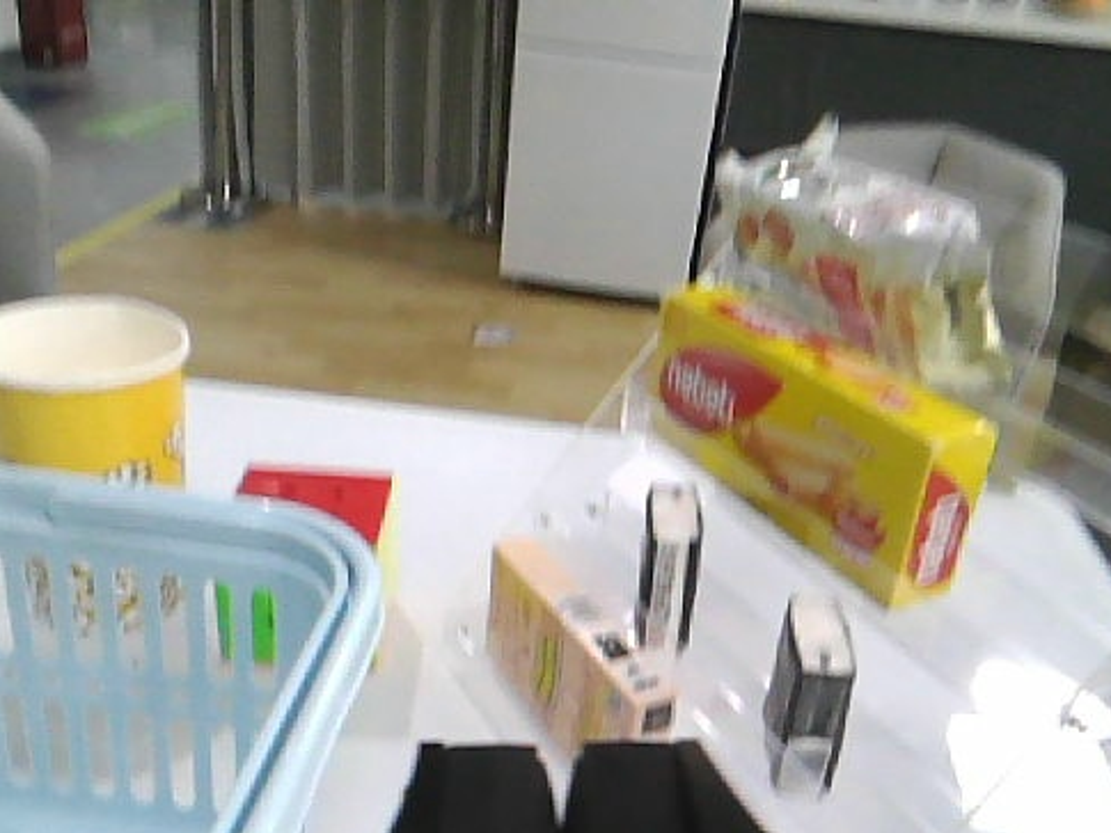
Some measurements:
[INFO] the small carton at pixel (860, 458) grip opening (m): 0.09
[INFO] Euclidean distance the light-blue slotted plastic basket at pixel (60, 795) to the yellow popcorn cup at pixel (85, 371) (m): 0.23
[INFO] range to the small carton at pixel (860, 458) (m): 0.49
